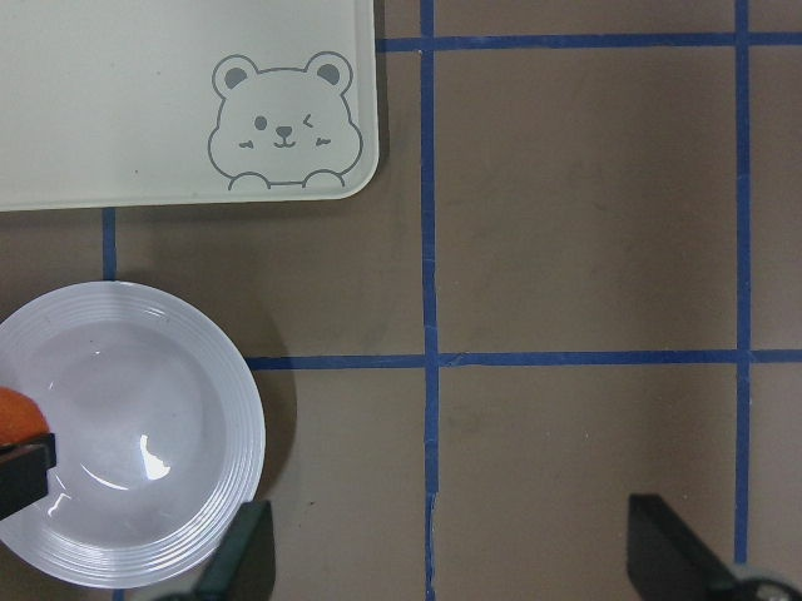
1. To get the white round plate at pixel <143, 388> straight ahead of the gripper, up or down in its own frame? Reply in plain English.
In the gripper's frame, pointing straight at the white round plate at pixel <143, 388> requires the gripper to move down.
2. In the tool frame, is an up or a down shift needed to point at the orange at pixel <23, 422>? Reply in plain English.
In the gripper's own frame, the vertical direction toward the orange at pixel <23, 422> is down.
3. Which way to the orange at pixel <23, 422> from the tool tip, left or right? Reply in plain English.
Relative to the gripper, the orange at pixel <23, 422> is on the left.
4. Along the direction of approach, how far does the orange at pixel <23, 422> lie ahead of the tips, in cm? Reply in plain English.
The approach depth from the fingertips to the orange at pixel <23, 422> is about 15.5 centimeters.
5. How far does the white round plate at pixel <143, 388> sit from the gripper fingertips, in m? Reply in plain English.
The gap between the jaw tips and the white round plate at pixel <143, 388> is about 0.350 meters.
